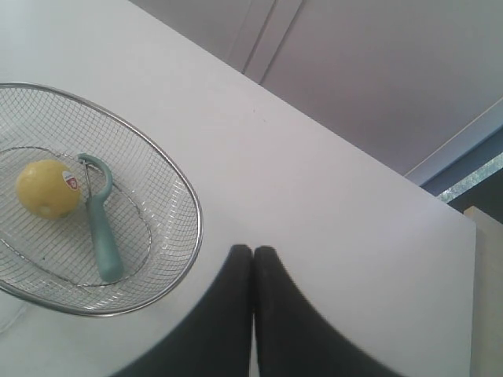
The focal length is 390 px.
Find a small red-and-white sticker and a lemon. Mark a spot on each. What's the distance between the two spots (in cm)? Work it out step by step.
Small red-and-white sticker: at (71, 180), depth ≈ 42.3 cm
Lemon: at (48, 190), depth ≈ 40.2 cm
Offset across the image ≈ 1.7 cm
Depth offset = 42.3 - 40.2 = 2.1 cm
Straight-line distance = sqrt(offset across the image^2 + depth offset^2) = sqrt(1.7^2 + 2.1^2) = 2.7 cm
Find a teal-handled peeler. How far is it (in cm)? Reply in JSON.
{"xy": [111, 267], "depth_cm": 41.6}
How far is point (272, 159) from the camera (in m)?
0.62
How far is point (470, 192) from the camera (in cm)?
116.0
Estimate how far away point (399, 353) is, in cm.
50.3
